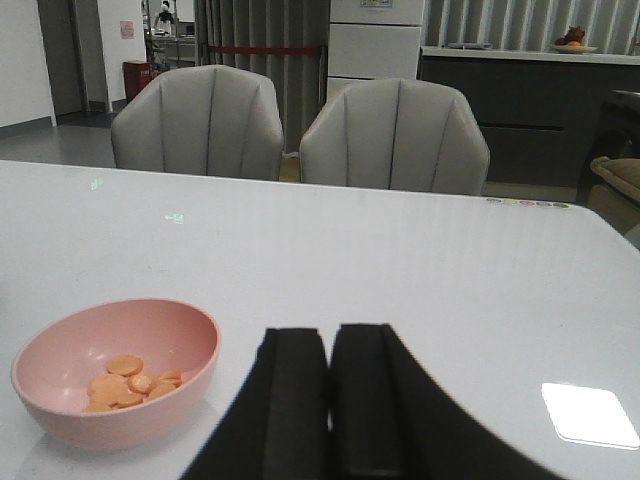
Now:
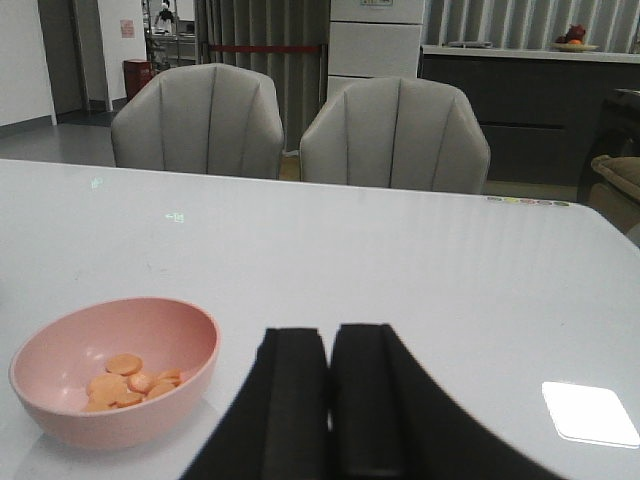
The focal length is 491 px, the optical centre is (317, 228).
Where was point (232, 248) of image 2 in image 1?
[232, 249]
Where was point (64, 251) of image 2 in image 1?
[65, 252]
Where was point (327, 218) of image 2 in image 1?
[327, 219]
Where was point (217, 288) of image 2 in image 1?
[217, 289]
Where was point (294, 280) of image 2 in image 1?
[294, 281]
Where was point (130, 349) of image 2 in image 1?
[131, 350]
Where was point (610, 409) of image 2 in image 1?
[609, 410]
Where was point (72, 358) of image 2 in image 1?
[73, 359]
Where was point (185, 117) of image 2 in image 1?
[185, 118]
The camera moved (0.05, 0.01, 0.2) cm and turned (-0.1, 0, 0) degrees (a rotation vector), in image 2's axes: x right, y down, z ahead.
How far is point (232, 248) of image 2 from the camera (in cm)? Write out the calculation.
In image 1: (232, 249)
Lens distortion: small
Without the rotation = (232, 249) rotated by (0.1, 0, 0) degrees = (232, 248)
Disparity in x = 232 - 232 = 0 px, too small to triangulate
Depth ~ 63.8 cm
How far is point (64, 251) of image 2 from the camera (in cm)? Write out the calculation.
In image 1: (65, 252)
Lens distortion: small
Without the rotation = (65, 252) rotated by (0.1, 0, 0) degrees = (65, 251)
Disparity in x = 65 - 64 = 1 px, too small to triangulate
Depth ~ 61.1 cm
